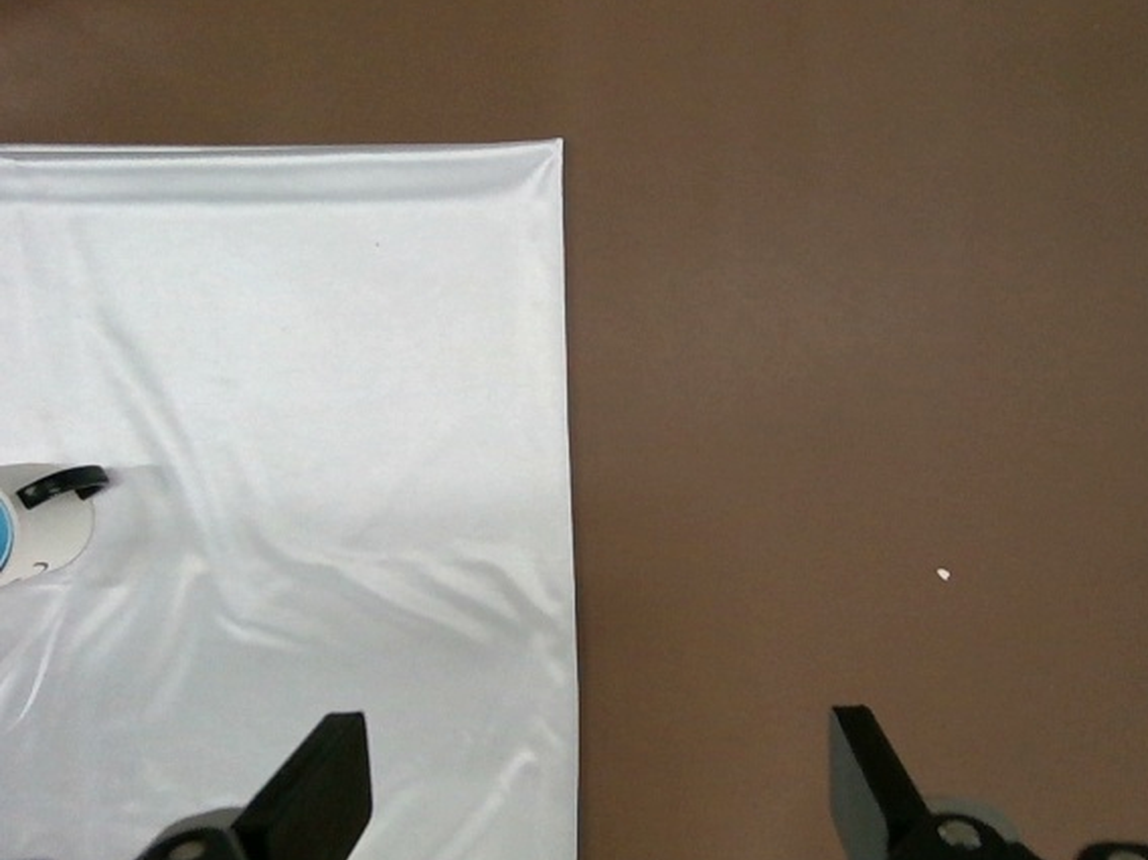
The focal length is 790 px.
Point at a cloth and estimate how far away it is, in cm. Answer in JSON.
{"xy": [298, 347], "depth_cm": 62.1}
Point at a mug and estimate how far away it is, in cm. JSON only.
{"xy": [47, 510], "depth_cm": 56.8}
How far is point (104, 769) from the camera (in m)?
0.636
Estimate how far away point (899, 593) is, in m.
0.642
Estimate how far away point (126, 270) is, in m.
0.613
